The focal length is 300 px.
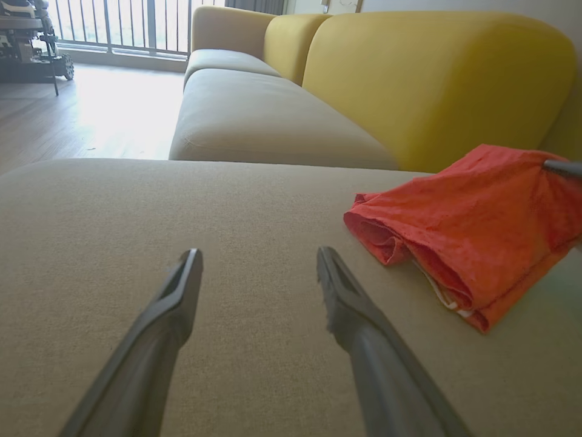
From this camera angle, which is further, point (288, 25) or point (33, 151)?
point (288, 25)

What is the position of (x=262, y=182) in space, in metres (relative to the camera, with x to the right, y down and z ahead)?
(-0.040, -0.049, 0.412)

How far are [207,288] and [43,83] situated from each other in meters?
2.87

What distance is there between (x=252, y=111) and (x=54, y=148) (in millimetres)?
1064

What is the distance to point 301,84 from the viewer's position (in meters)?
1.73

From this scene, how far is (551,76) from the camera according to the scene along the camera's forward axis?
2.292ft

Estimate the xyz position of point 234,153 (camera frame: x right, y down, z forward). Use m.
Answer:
(-0.126, -0.145, 0.652)

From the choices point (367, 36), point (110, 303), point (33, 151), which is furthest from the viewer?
point (33, 151)

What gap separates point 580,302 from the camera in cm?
32.2

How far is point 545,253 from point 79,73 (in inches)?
134.24

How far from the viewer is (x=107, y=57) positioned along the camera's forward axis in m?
2.99

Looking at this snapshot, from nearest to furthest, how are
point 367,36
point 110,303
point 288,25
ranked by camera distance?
point 110,303, point 367,36, point 288,25

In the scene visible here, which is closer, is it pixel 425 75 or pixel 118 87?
pixel 425 75

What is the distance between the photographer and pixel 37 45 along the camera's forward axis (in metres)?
2.22

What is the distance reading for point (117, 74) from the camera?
107.57 inches

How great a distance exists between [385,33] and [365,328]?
109.9 cm

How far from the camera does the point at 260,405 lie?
0.18m

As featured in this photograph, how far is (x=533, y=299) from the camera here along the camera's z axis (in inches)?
12.14

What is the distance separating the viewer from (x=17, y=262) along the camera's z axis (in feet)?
0.72

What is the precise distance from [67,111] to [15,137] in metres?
0.48

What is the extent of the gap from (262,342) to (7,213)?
0.993ft

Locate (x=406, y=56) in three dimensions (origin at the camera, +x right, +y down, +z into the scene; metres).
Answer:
(0.313, -0.442, 0.854)

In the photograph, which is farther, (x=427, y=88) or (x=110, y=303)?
(x=427, y=88)
